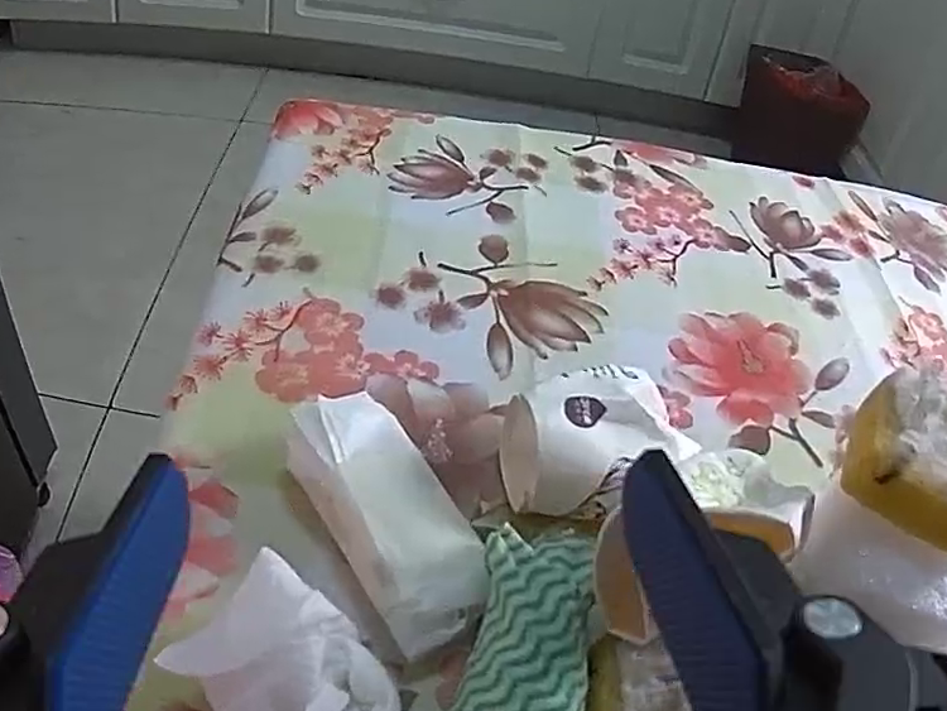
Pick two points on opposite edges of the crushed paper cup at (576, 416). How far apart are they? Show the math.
Actual span ≈ 4.0 cm
Edge pixels: (558, 378), (608, 483)
Apparent span = √((608 − 558)² + (483 − 378)²) = 116 px
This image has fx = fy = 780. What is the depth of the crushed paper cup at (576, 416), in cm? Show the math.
Distance = focal length × actual span / apparent span = 780 × 4.0 / 116 = 26.9 cm
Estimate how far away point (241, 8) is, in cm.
169.2
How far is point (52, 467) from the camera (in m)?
0.942
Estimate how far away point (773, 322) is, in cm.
37.6
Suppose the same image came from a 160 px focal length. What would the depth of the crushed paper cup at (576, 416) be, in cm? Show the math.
Distance = focal length × actual span / apparent span = 160 × 4.0 / 116 = 5.5 cm
